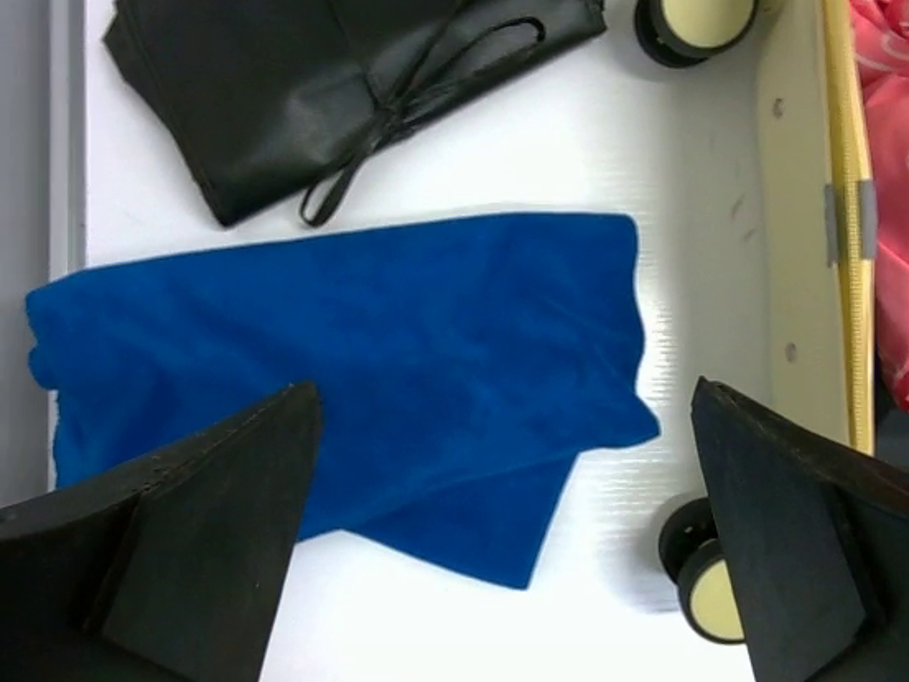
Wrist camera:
Does the blue cloth near (331, 348) have to be shifted right or left in the frame to come in line with the gripper?
Answer:
right
Would the gripper fingertips overshoot the blue cloth near (331, 348) given a forward move of 72 millimeters?
Answer:
no
